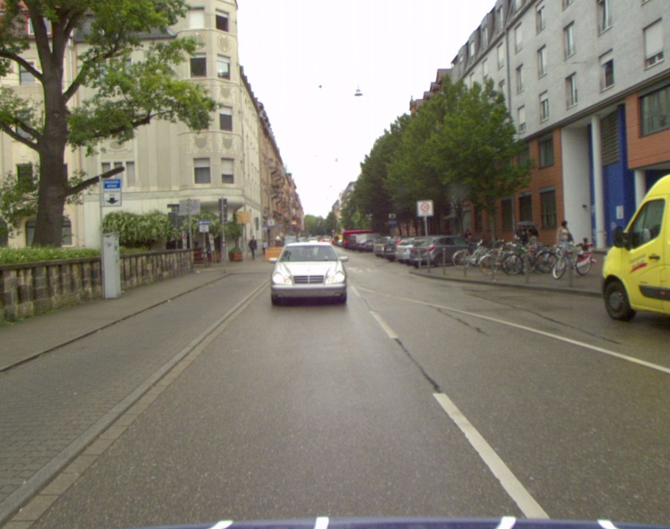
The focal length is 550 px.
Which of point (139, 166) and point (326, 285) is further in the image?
point (139, 166)

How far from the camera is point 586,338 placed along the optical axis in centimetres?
864

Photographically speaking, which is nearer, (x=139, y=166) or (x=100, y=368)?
(x=100, y=368)

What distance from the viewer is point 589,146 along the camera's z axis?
103ft

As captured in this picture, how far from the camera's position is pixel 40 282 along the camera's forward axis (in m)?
11.5

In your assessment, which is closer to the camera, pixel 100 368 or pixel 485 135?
pixel 100 368

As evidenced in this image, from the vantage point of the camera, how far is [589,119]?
28969mm

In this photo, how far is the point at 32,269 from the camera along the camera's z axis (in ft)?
36.9

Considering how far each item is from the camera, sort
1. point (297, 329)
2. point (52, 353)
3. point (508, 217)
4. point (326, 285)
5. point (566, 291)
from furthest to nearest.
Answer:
point (508, 217)
point (566, 291)
point (326, 285)
point (297, 329)
point (52, 353)

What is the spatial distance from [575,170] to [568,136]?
6.51 ft

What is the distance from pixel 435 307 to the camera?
12.8 meters

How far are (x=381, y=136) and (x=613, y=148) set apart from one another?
33717mm

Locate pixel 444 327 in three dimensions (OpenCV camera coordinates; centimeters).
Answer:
(195, 112, 989)

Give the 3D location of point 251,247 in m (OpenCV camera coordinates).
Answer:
(-6.56, -1.41, 43.36)

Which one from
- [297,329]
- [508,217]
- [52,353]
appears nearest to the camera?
[52,353]

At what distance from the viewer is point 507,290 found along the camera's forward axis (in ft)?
52.5

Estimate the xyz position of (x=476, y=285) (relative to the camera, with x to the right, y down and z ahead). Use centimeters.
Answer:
(444, 62, 1744)

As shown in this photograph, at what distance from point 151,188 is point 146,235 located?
3.55m

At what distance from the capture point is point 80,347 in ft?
29.1

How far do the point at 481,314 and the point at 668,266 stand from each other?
12.9 feet

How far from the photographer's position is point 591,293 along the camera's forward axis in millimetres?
13782

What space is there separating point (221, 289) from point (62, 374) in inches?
434

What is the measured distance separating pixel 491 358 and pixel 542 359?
638 millimetres
